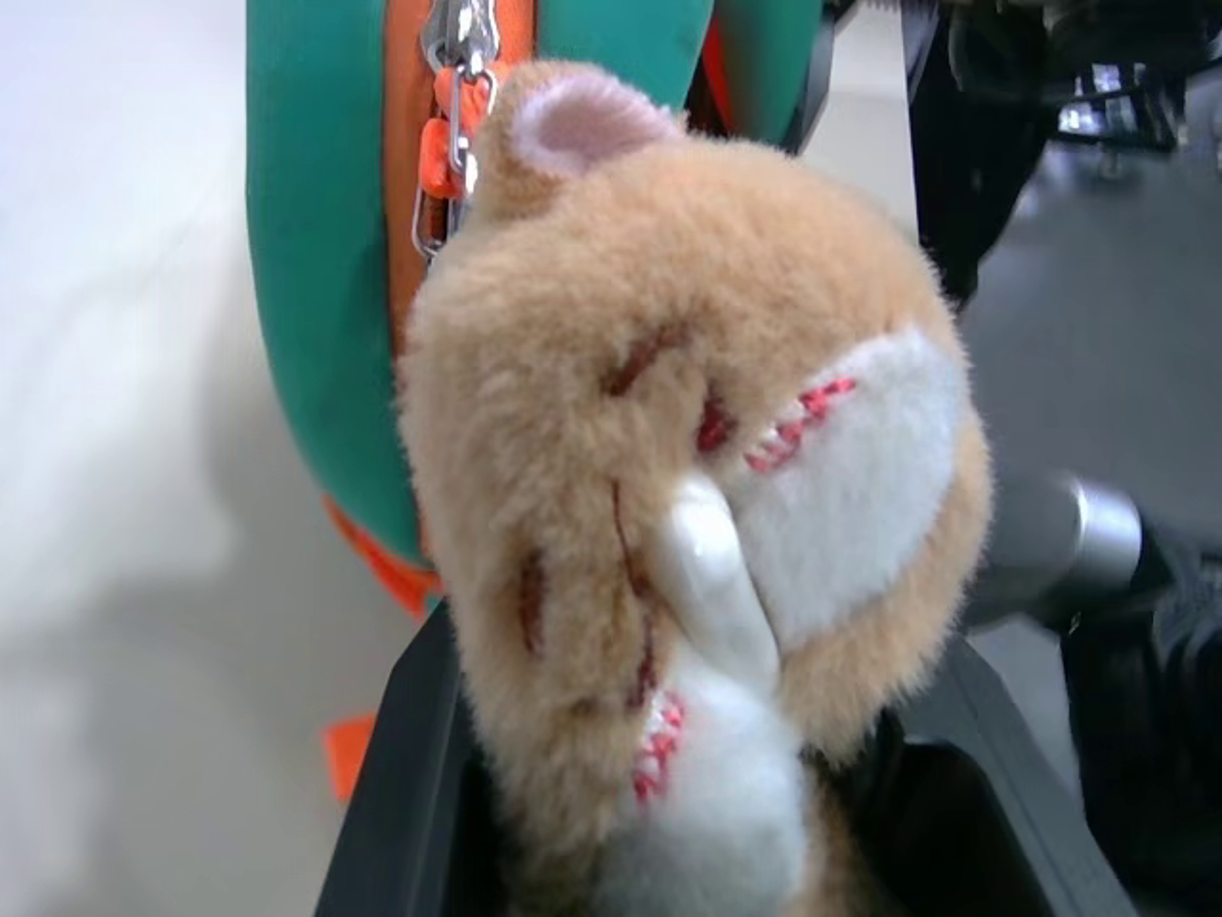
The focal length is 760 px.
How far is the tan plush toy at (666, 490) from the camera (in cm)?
6.3
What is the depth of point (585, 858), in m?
0.059
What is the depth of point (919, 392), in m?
0.058
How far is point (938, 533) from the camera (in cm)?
6.2
